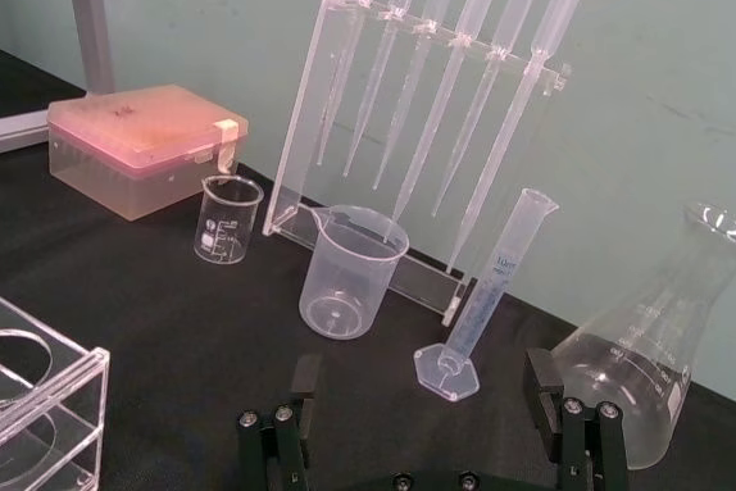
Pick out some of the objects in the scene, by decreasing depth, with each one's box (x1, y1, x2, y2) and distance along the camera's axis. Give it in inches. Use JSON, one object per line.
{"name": "clear plastic beaker", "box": [299, 205, 409, 340], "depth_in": 13.1}
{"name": "pink lid plastic box", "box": [47, 85, 247, 219], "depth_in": 12.9}
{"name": "clear plastic beaker", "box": [194, 174, 264, 264], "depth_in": 12.5}
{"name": "plastic transfer pipette", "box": [414, 188, 558, 401], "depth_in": 12.4}

